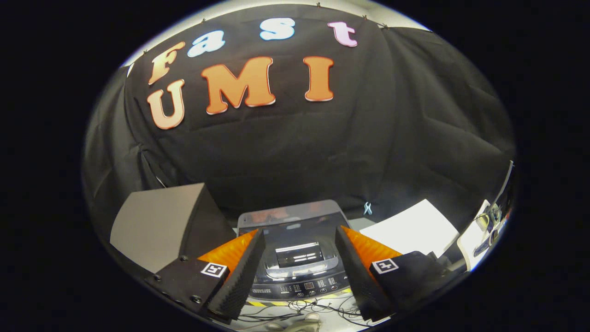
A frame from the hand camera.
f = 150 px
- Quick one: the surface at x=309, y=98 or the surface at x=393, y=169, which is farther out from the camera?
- The surface at x=393, y=169.
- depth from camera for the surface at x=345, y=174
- 107.0 cm.
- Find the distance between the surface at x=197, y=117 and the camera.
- 67.9 cm.
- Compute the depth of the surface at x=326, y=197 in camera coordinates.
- 119.6 cm.
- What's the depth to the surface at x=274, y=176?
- 100.6 cm.
